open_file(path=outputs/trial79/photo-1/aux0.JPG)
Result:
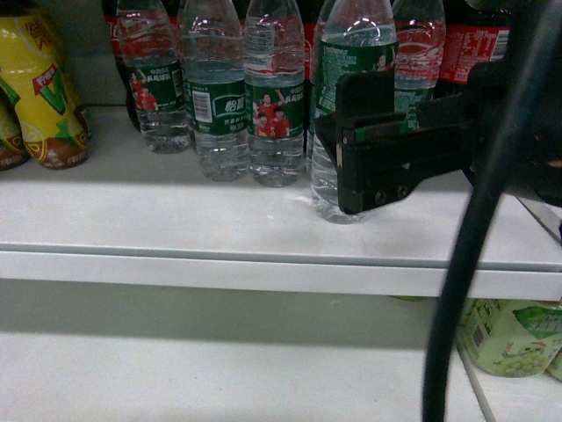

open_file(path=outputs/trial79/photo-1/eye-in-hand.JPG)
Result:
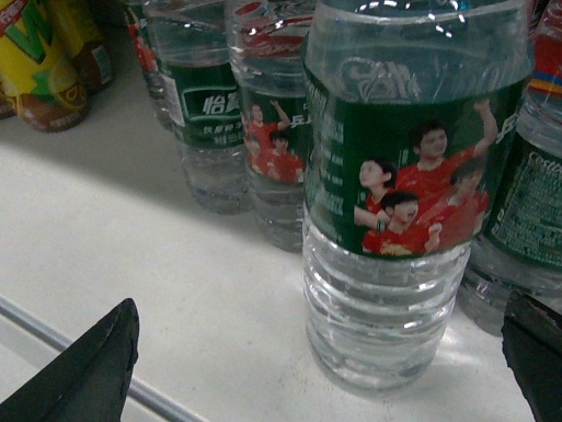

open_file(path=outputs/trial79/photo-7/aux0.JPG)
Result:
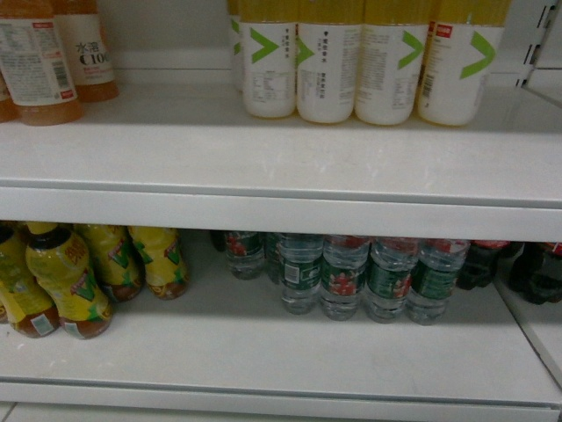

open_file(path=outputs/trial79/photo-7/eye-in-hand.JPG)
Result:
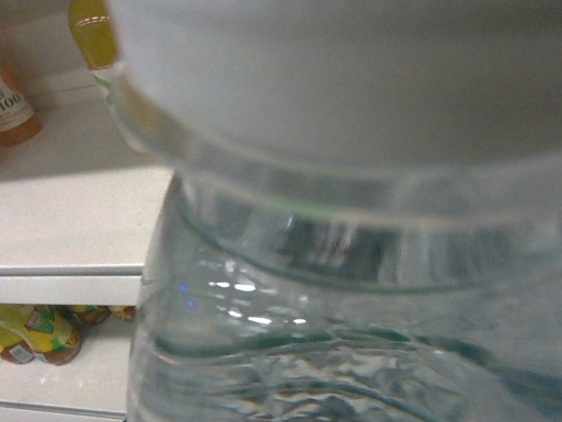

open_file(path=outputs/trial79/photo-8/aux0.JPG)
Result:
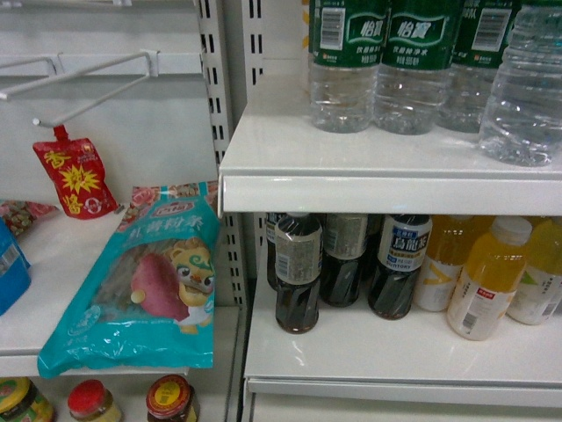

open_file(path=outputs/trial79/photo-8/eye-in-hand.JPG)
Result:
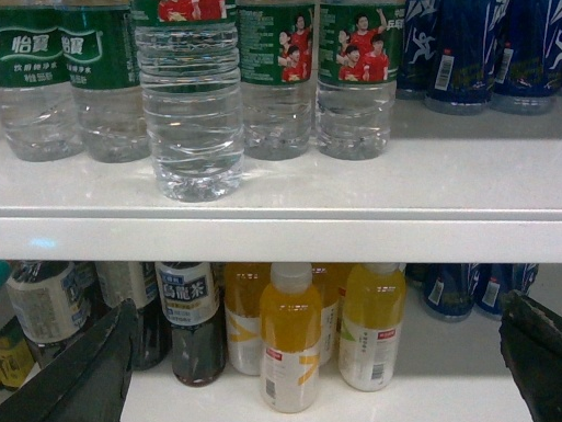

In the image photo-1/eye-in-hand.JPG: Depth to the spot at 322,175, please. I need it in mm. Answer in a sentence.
The depth at the spot at 322,175 is 124 mm.

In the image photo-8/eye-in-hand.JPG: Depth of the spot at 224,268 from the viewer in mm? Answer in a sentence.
The range from the camera to the spot at 224,268 is 481 mm.

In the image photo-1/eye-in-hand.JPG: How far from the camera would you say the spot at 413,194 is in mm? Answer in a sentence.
From where the picture was taken, the spot at 413,194 is about 115 mm away.

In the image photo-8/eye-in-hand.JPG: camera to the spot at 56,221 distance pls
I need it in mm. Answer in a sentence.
The distance from the camera to the spot at 56,221 is 280 mm.

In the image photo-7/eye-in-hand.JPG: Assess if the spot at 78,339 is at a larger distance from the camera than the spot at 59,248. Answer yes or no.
yes

